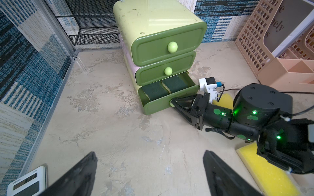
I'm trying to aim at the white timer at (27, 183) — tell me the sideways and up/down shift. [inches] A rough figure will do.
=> You'd go 12in to the left and 8in down.
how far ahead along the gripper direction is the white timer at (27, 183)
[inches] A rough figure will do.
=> I'd say 3in.
